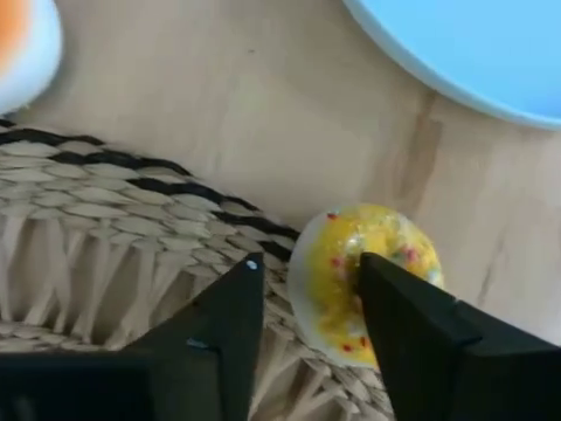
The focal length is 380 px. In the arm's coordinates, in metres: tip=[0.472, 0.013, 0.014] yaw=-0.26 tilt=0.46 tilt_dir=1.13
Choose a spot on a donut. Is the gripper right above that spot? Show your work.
Donut: pixel (330, 281)
Spot straight below the gripper: (318, 274)
Offset right in the image ≈ 0.002 m
Offset up in the image ≈ -0.001 m
Image right, in the arm's axes = (cos(yaw), sin(yaw)) = (cos(-0.26), sin(-0.26)) = (0.966, -0.257)
Image up, in the arm's axes = (-sin(yaw), cos(yaw)) = (0.257, 0.966)
Move = offset right × image right + offset up × image up = 0.002 × (0.966, -0.257) + (-0.001) × (0.257, 0.966) = (0.002, -0.001) m
Target = tip + move = (0.472, 0.013) + (0.002, -0.001) = (0.474, 0.012) m
Length of the move = √(0.002² + (-0.001)²) = 0.002 m
Lined up (within 0.02 m)? 0.002 < 0.02, so yes
